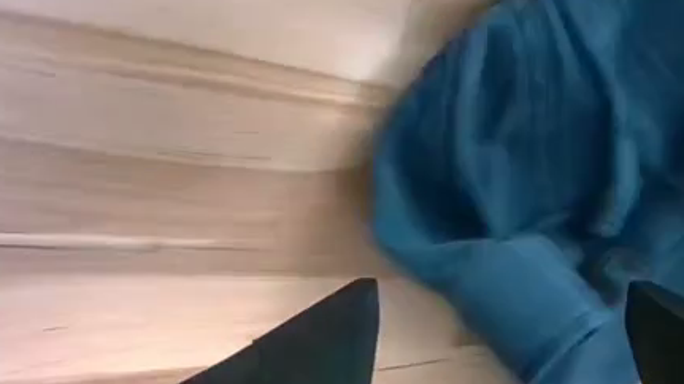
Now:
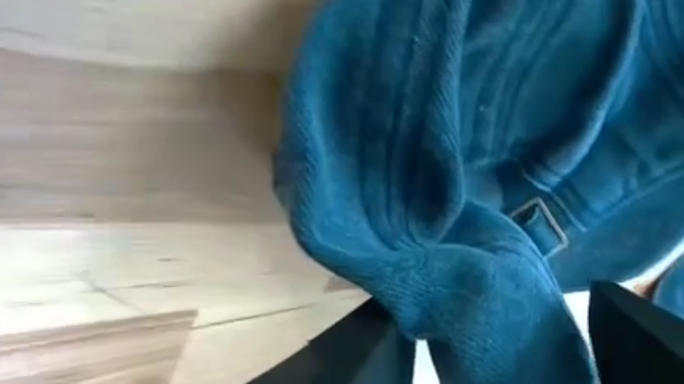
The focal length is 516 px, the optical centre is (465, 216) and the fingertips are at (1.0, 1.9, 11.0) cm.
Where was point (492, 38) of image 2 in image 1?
[518, 121]
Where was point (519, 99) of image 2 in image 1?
[563, 165]
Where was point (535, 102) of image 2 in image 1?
[576, 166]
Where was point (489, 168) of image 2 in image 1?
[560, 225]
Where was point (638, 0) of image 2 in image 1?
[612, 81]
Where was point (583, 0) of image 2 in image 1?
[568, 86]
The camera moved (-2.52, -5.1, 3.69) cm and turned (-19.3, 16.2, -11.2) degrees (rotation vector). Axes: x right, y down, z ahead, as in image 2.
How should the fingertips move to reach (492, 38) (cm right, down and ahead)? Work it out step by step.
Match in image 1: (518, 121)
Lens distortion: small
Without the rotation = (518, 121) rotated by (19.3, -16.2, 11.2) degrees = (407, -81)
Disparity in y = -81 - 38 = -119 px
Pixels from centre = -81 - 216 = -297 px
Depth = (focal length * move down - pixels from centre * move ahead) / disparity = (516 * (-5.1) - (-297) * 3.69) / (-119) = (-2631.6 - (-1095.93)) / (-119) = -1535.67 / (-119) = 12.9 cm
Right of the camera = (x - centre x) * depth / focal length = (492 - 465) * 12.9 / 516 = 0.7 cm
Down from the camera = (y - centre y) * depth / focal length = (38 - 216) * 12.9 / 516 = -4.5 cm
From the fingertips = (right, down, depth) - fingertips = (0.7, -4.5, 12.9) - (1.0, 1.9, 11.0) = (-0.3, -6.4, 1.9) cm
Between the fingers? no
